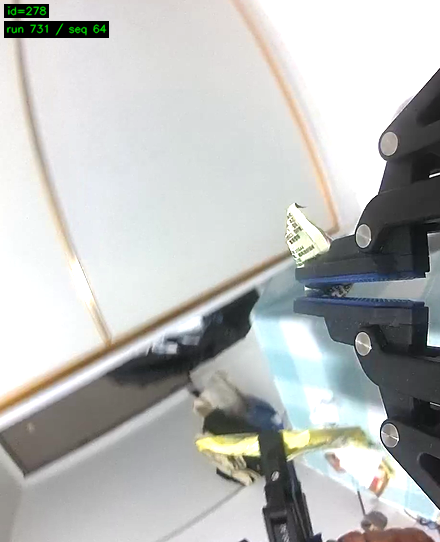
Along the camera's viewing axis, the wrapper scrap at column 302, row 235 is 14.0 cm out.
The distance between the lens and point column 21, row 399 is 32.4 cm.
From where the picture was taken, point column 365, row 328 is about 7.7 cm away.
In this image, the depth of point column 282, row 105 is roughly 61.6 cm.
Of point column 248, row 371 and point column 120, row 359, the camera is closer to point column 120, row 359.
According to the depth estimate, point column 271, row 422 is 155.5 cm from the camera.
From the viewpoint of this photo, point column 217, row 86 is 52.3 cm away.
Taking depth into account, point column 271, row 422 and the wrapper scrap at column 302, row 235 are 169.2 cm apart.
